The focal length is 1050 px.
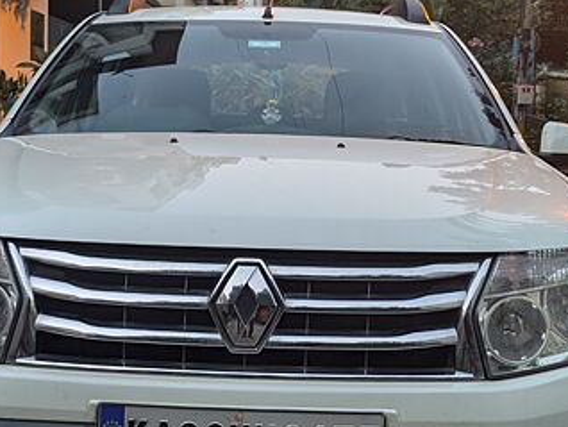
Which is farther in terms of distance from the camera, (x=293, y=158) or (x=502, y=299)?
(x=293, y=158)

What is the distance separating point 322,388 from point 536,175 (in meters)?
1.11

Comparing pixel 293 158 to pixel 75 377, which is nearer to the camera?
pixel 75 377

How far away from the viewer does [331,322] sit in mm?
2206

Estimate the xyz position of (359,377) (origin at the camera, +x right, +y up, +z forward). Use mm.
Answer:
(157, -338, 2181)

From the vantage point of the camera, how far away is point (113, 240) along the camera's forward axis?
7.18ft

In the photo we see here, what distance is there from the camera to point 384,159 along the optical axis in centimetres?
288

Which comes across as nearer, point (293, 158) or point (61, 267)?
point (61, 267)

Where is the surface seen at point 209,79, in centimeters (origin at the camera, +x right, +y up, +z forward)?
(-26, 46, 359)

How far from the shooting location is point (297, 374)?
2174 millimetres

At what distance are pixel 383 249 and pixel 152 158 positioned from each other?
0.82 meters

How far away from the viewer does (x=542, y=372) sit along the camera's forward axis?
7.32 feet

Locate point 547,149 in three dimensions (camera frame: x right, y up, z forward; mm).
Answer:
(925, 226, 3672)

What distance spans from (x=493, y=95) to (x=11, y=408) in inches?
86.5

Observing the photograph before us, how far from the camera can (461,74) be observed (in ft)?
12.4

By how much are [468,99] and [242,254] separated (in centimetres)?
170

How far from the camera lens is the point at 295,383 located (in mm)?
2157

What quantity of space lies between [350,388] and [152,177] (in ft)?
2.39

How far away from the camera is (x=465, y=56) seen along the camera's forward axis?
13.0 feet

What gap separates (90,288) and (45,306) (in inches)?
4.0

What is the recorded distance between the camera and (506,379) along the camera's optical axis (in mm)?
2207
